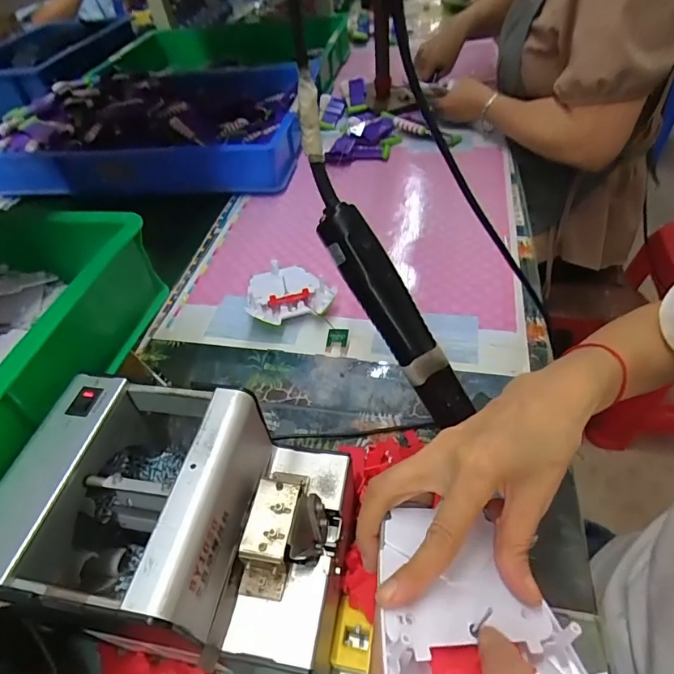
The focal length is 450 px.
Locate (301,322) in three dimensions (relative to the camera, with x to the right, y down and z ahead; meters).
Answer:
(-0.039, -0.016, 0.498)

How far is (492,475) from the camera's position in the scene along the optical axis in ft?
0.713

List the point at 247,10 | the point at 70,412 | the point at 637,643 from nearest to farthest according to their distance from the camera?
the point at 70,412
the point at 637,643
the point at 247,10

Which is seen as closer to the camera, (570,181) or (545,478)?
(545,478)

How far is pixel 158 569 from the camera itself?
0.680 feet

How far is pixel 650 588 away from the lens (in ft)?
0.997

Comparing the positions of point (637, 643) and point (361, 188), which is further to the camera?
point (361, 188)

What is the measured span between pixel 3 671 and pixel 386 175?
69.1 cm

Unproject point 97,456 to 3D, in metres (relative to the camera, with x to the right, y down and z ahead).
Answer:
(-0.140, 0.070, 0.266)

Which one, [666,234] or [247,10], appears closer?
[666,234]

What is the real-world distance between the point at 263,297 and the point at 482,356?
0.806 feet

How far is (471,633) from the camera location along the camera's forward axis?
0.677 ft

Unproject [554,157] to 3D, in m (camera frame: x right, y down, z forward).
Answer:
(0.311, -0.256, 0.649)

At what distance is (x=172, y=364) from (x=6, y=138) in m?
0.566

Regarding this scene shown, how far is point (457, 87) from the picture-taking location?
0.738 metres

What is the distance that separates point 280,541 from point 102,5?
1.826 m

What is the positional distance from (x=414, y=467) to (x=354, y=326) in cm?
27.0

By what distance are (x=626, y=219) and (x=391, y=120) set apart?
44.2 centimetres

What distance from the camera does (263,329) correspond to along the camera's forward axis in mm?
503

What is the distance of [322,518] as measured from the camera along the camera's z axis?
278 mm

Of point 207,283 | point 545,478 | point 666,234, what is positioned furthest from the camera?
point 666,234

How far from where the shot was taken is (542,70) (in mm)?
664

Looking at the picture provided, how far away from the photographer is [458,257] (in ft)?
1.882
